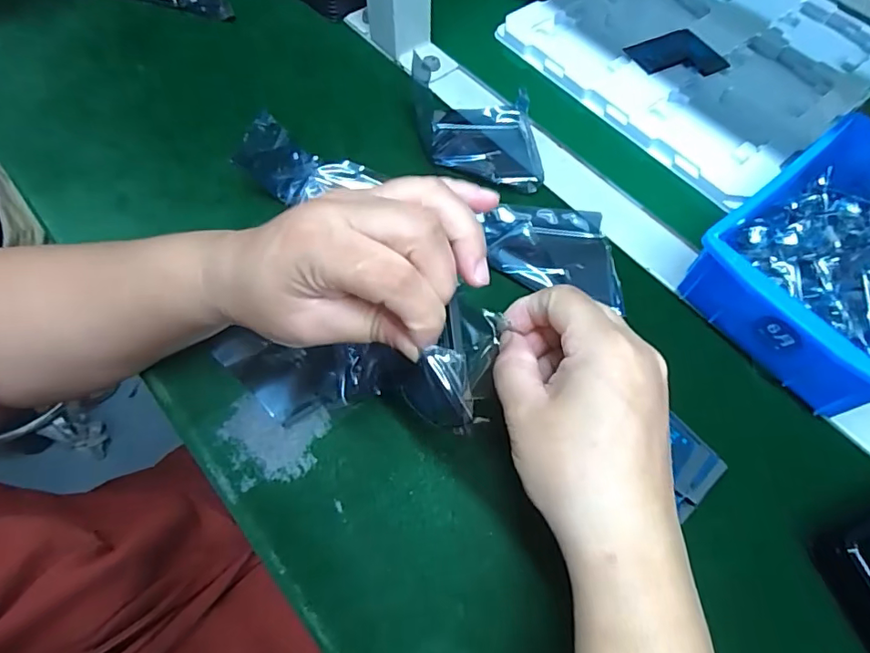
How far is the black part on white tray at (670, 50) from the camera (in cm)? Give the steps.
Edges: (623, 53), (723, 57)
Actual span ≈ 9.2 cm
Apparent span = sqrt((723 - 623)^2 + (57 - 53)^2) = 100 px
Focal length ≈ 520 px
Depth = focal length * actual span / apparent span = 520 * 9.2 / 100 = 47.8 cm
